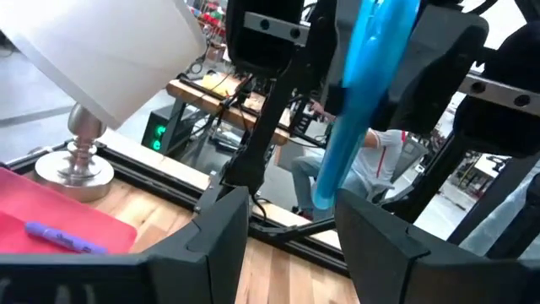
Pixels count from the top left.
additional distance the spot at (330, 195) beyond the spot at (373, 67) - 37 millimeters.
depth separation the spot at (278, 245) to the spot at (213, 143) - 2021 millimeters.
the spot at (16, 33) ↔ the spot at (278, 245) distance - 566 millimeters.
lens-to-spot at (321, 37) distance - 149 millimeters.
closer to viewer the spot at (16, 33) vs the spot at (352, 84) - The spot at (352, 84).
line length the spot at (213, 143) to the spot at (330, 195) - 2610 millimeters.
